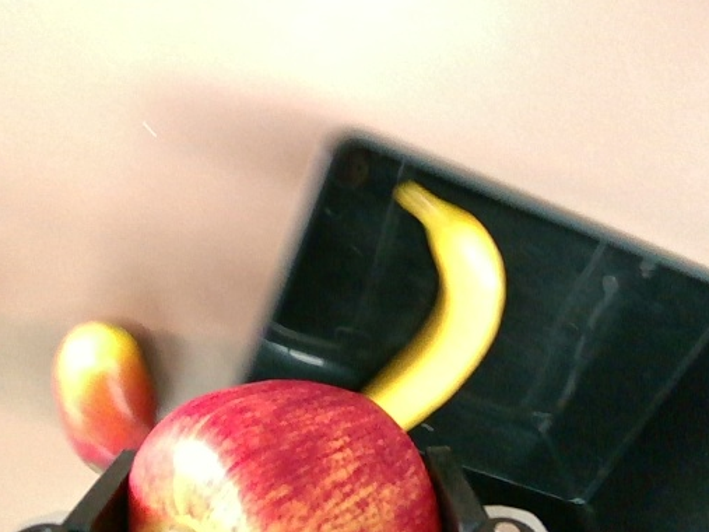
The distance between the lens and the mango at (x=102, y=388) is 36.2 cm.
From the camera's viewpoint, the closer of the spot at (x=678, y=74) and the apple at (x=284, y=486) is the apple at (x=284, y=486).
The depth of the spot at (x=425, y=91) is 33.6 cm.
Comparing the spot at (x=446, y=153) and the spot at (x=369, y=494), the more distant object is the spot at (x=446, y=153).
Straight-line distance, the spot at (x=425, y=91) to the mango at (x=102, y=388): 29.0 cm.
